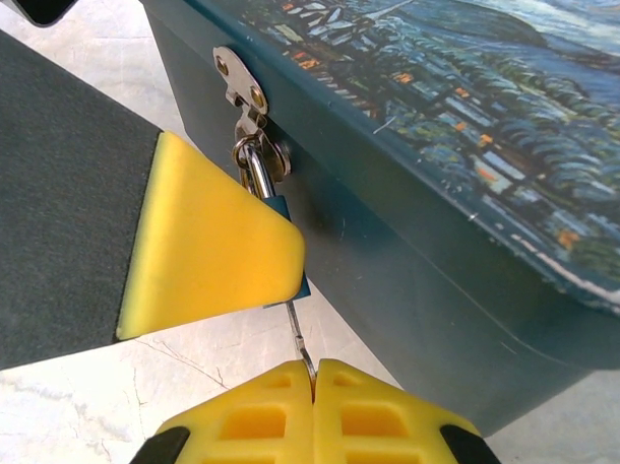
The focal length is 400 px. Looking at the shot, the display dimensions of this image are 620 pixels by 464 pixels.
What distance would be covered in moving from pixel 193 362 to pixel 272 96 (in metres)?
0.128

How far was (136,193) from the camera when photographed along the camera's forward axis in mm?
65

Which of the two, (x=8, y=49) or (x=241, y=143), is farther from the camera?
(x=241, y=143)

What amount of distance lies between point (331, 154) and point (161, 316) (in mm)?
45

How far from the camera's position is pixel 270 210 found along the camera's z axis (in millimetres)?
86

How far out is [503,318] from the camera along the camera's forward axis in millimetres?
63

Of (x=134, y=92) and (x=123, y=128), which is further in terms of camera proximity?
(x=134, y=92)

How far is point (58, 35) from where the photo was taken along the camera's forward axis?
34.3 centimetres

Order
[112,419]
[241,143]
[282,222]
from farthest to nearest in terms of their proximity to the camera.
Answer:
1. [112,419]
2. [241,143]
3. [282,222]

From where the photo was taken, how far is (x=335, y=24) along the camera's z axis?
89mm

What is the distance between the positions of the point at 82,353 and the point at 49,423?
32 mm

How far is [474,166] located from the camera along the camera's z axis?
59 millimetres

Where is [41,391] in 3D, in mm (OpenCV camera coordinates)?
(-130, 77, 190)

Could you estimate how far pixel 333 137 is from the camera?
7.8 cm

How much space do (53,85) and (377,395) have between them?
76mm

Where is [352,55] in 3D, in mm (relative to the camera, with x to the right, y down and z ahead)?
(9, -36, 81)

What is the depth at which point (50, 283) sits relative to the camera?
61 millimetres

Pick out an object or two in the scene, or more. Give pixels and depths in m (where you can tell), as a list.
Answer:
- thin dark key (297, 331)
- padlock (281, 207)
- Starry Night tin (443, 140): 0.063 m
